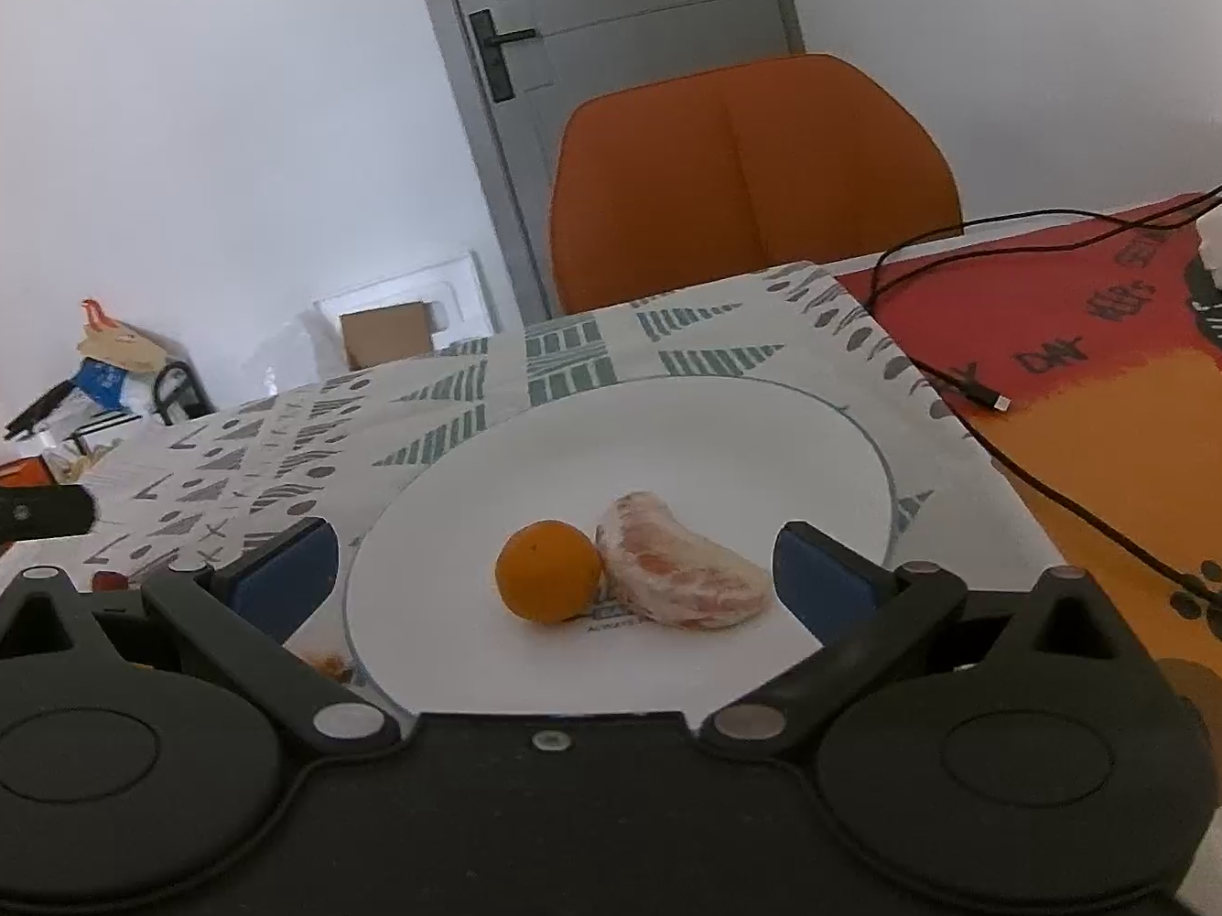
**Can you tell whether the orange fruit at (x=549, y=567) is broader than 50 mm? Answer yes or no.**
no

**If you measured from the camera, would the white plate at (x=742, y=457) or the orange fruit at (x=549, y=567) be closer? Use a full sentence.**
From the camera's viewpoint, the closer of the white plate at (x=742, y=457) and the orange fruit at (x=549, y=567) is the orange fruit.

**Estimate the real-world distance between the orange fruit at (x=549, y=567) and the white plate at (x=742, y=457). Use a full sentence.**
Going straight from the orange fruit at (x=549, y=567) to the white plate at (x=742, y=457) covers 9.8 cm.

